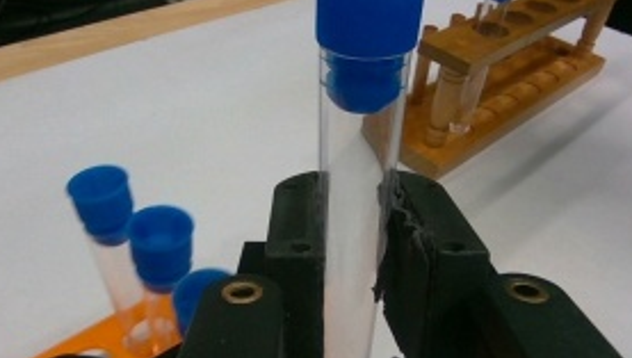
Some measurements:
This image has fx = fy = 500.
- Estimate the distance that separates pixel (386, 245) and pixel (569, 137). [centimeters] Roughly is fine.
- ~34 cm
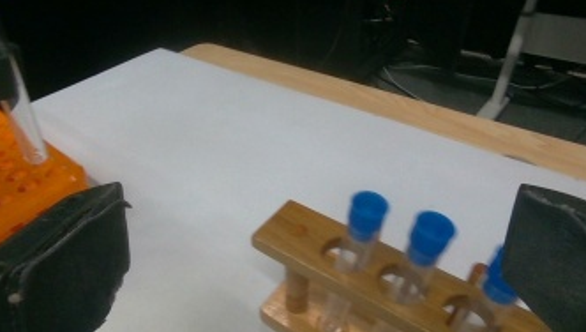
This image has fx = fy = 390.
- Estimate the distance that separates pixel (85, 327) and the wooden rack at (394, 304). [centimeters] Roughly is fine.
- ~13 cm
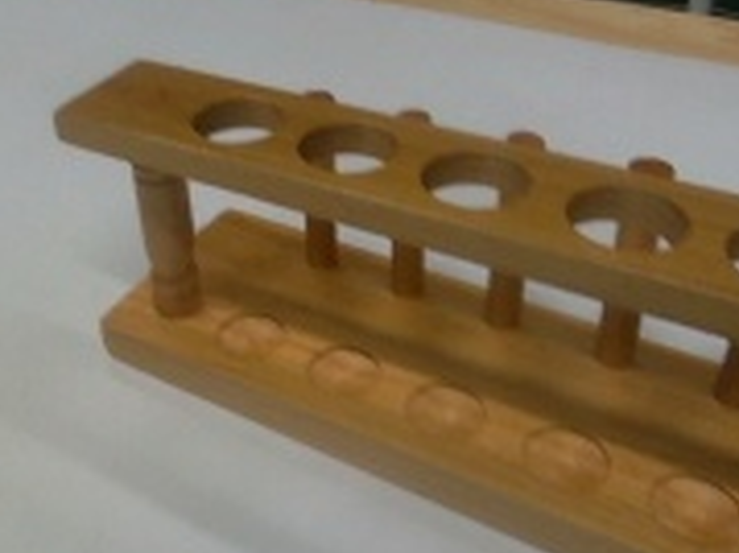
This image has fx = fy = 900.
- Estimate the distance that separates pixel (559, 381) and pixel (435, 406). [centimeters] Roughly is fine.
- ~3 cm
